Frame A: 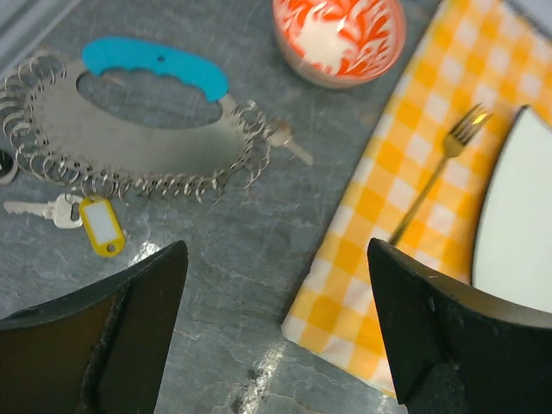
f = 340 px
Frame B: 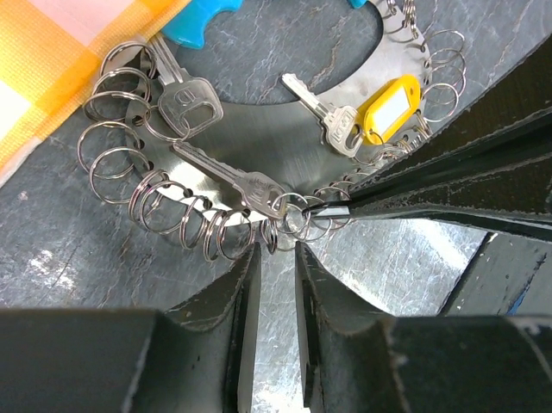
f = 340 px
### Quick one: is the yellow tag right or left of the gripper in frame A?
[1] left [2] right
1

